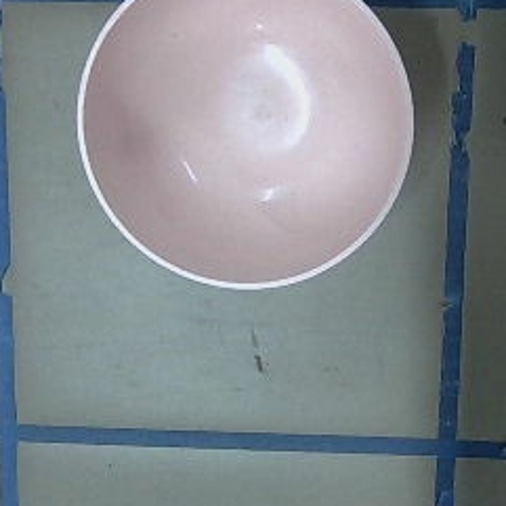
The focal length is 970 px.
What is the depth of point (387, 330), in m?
0.514
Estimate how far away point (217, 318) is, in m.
0.517
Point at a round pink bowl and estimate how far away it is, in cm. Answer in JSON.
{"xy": [248, 110], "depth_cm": 49.1}
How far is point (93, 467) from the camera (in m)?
0.535
